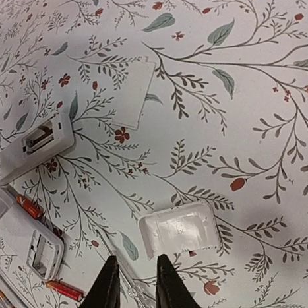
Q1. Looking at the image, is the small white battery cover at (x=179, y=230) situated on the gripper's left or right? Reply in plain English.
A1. To line up with the small white battery cover at (x=179, y=230), the gripper must shift right.

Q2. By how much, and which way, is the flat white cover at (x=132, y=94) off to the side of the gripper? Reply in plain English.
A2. Centering the tool tip on the flat white cover at (x=132, y=94) calls for a sideways translation of 2 mm to the left.

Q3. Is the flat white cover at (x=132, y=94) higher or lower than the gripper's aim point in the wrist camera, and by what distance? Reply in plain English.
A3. The gripper's vertical error to the flat white cover at (x=132, y=94), expressed in its own frame, is 48 mm up.

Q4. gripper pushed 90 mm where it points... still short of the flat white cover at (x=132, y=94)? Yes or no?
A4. Yes.

